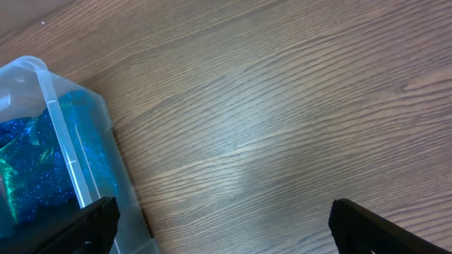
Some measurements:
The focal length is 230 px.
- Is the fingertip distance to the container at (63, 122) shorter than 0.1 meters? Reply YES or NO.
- NO.
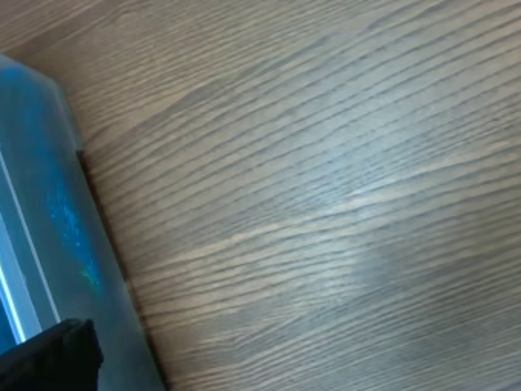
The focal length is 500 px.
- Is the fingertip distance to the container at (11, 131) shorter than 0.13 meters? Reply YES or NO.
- NO.
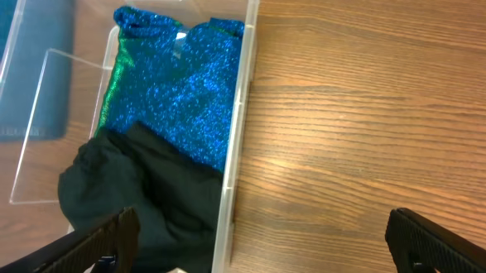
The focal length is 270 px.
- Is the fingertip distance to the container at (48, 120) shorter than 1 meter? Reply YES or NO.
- YES.
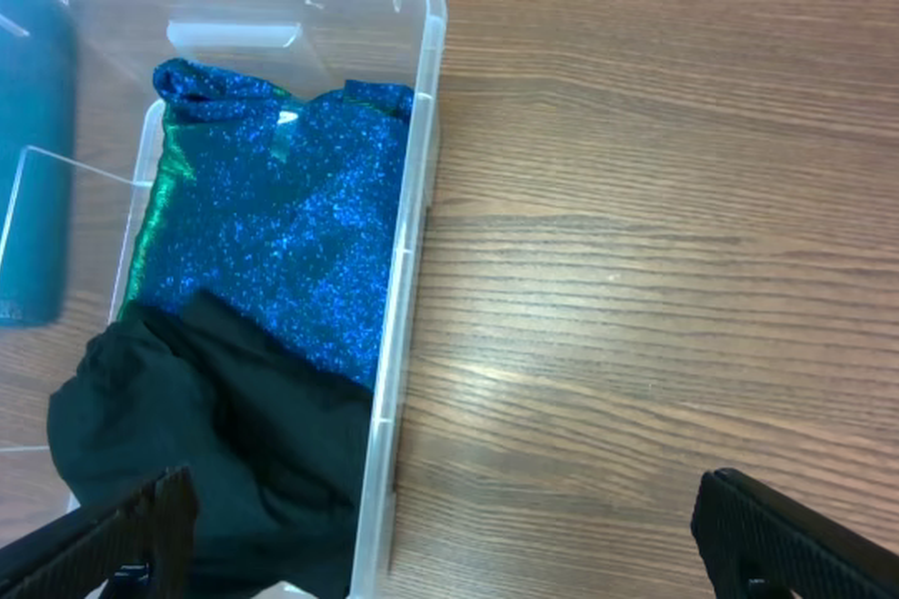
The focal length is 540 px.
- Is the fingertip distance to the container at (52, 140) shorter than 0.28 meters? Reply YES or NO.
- NO.
